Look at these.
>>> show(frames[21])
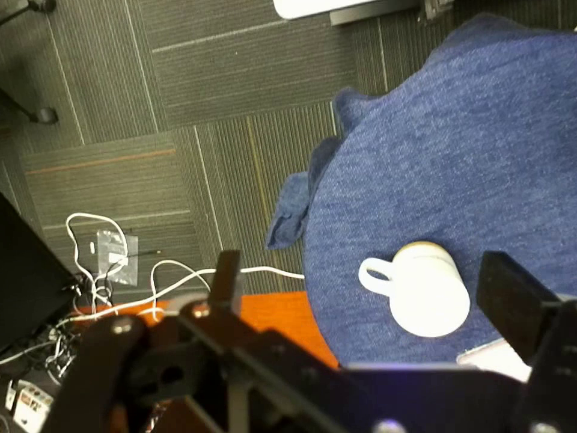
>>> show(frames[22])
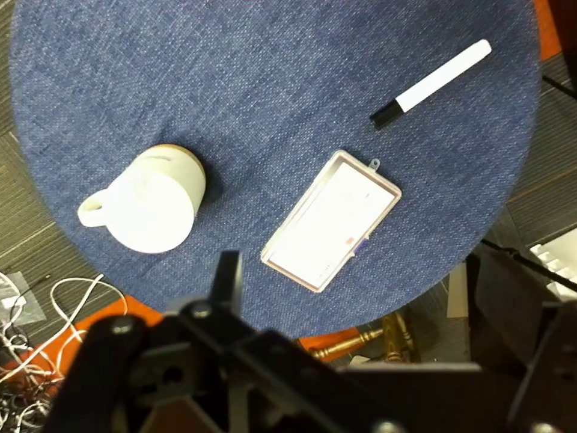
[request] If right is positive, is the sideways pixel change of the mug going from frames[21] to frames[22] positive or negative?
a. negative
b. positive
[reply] a.
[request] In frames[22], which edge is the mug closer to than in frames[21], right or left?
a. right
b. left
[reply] b.
